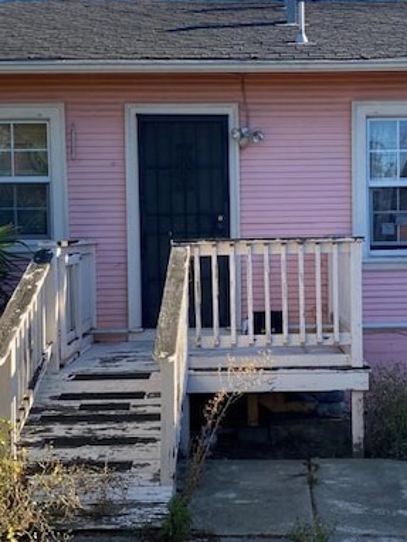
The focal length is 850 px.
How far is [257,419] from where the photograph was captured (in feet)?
25.0

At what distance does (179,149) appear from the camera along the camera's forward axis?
8.48m

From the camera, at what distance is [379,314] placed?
27.4 feet

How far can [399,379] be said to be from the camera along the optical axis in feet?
25.4

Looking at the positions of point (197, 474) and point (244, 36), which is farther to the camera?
point (244, 36)

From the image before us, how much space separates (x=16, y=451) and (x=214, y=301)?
80.1 inches

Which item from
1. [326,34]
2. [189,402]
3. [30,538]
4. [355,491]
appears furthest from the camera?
[326,34]

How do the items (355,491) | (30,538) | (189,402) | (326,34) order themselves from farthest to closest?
(326,34)
(189,402)
(355,491)
(30,538)

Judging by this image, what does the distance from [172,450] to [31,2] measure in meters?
7.16

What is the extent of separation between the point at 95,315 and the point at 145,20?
140 inches

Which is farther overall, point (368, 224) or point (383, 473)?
point (368, 224)

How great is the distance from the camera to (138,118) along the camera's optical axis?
8.48 m

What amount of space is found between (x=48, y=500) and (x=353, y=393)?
2695mm

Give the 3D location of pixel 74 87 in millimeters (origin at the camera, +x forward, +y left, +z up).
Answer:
(8435, 1255, 1805)

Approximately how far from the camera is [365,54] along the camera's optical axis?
25.9ft

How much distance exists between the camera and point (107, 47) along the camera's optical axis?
8361 millimetres

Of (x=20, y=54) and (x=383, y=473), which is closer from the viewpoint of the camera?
(x=383, y=473)

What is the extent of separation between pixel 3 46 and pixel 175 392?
4.49 meters

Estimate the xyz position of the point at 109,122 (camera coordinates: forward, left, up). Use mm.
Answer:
(8453, 913, 1465)

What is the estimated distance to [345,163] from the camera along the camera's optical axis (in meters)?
8.32

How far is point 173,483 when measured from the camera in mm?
5488

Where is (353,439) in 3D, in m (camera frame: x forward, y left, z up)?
(6.77, -1.22, -1.36)

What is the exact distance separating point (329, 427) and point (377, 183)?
2.51m
